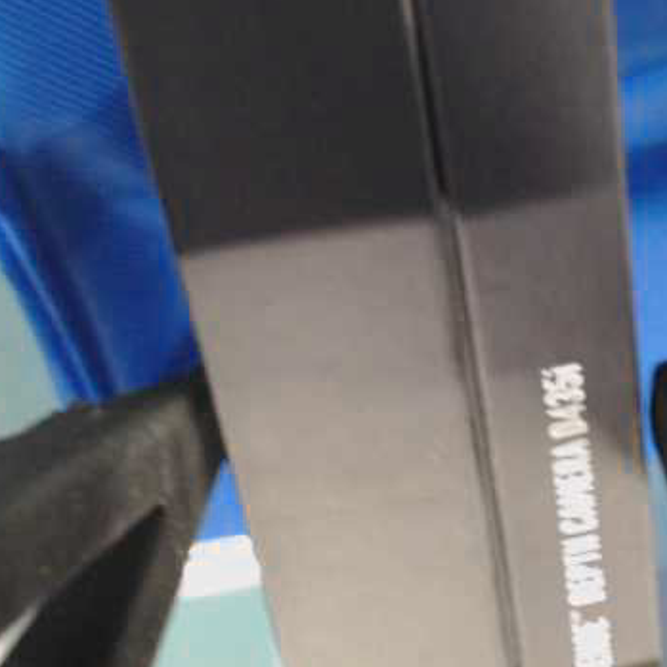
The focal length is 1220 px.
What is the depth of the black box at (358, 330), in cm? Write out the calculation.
Actual size ≈ 4.9 cm
Edges: (200, 343), (631, 310)
Apparent size = √((631 - 200)² + (343 - 310)²) = 432 px
Depth = focal length × actual size / apparent size = 1220 × 4.9 / 432 = 13.8 cm
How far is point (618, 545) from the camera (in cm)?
15.8
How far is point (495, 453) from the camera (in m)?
0.149
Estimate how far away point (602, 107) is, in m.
0.127
